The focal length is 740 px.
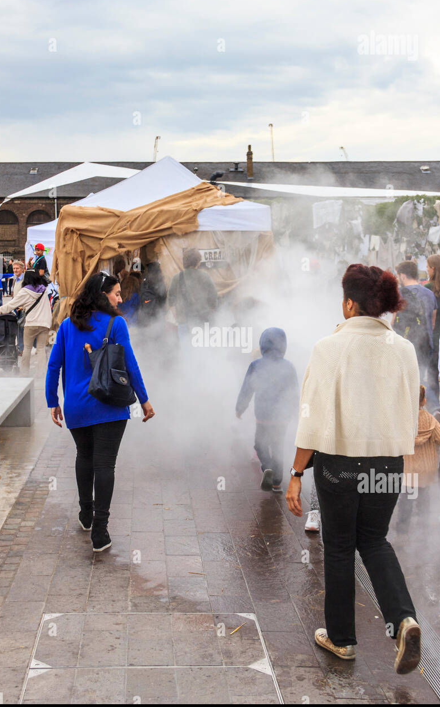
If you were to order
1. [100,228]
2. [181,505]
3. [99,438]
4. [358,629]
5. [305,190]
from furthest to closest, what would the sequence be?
[305,190]
[100,228]
[181,505]
[99,438]
[358,629]

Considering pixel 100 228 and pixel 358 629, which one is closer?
pixel 358 629

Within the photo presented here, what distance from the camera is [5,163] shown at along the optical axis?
215 feet

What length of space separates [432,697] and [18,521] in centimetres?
313

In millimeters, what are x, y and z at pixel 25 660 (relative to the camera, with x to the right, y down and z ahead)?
(-860, 1355, 3253)

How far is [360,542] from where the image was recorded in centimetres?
332

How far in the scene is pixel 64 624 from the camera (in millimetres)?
3630

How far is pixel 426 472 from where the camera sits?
4.90 metres

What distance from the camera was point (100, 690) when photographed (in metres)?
3.01

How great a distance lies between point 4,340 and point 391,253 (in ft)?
30.0

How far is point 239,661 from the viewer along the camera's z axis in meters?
3.30

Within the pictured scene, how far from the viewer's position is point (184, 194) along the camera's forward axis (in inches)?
400

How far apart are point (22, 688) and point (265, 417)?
10.8 ft

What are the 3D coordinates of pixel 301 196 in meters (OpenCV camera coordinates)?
(1.87, -3.60, 17.03)

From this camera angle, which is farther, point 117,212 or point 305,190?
point 305,190

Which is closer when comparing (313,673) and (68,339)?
(313,673)

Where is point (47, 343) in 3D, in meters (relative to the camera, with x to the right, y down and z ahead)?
(-2.74, -0.16, 11.78)

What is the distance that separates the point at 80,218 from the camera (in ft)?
31.6

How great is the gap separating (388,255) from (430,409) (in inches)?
413

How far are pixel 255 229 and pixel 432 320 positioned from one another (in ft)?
12.0

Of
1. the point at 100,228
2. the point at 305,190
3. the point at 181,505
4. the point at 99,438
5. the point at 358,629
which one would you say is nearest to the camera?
the point at 358,629

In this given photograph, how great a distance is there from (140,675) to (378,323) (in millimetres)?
1828

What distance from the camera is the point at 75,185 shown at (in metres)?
58.5
